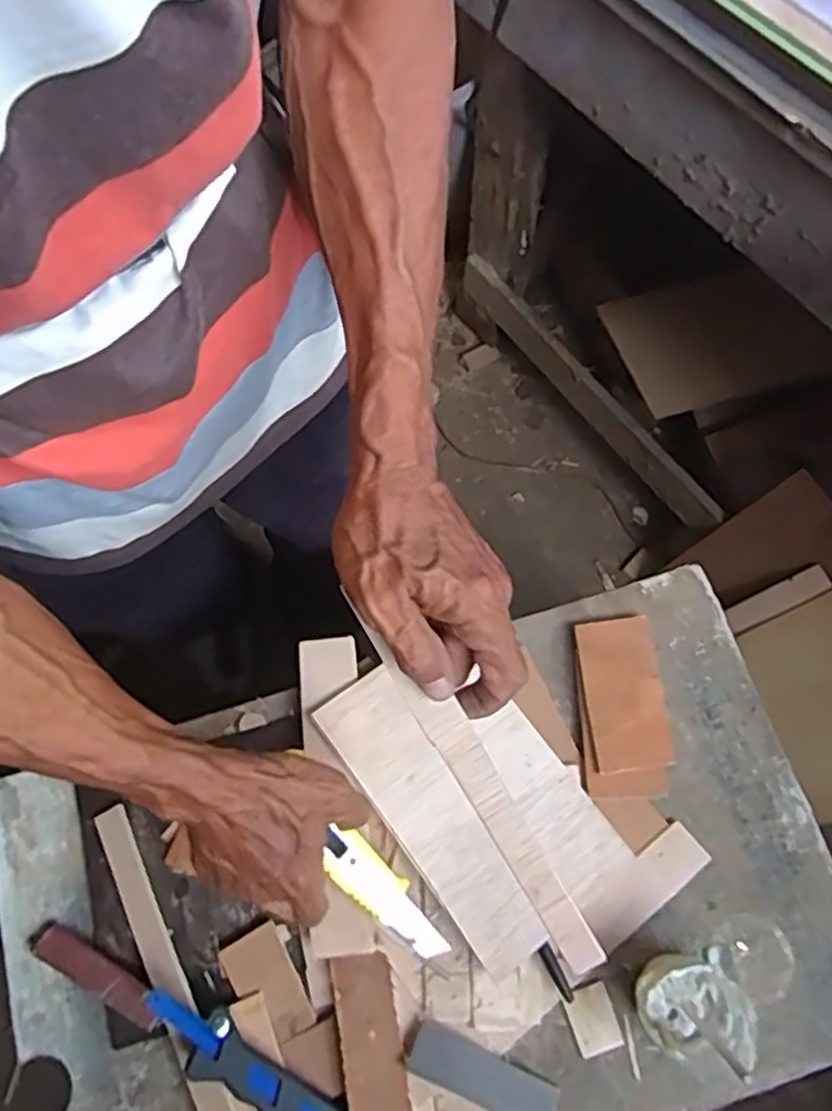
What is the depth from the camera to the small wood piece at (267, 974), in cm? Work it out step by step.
Edges: (241, 936), (297, 1035)
Physical size across the view ≈ 7.7 cm
Size in pixels = sqrt((297 - 241)^2 + (1035 - 936)^2) = 114 px
Focal length ≈ 750 px
Distance from the camera = focal length * physical size / size in pixels = 750 * 7.7 / 114 = 50.7 cm
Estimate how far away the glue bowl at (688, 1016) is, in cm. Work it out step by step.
Edges: (690, 955), (690, 1064)
Physical size across the view ≈ 7.0 cm
Size in pixels = 1064 - 955 = 109 px
Distance from the camera = focal length * physical size / size in pixels = 750 * 7.0 / 109 = 48.2 cm
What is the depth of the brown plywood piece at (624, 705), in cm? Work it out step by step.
Edges: (611, 618), (637, 771)
Physical size across the view ≈ 11.6 cm
Size in pixels = sqrt((637 - 611)^2 + (771 - 618)^2) = 155 px
Distance from the camera = focal length * physical size / size in pixels = 750 * 11.6 / 155 = 56.1 cm
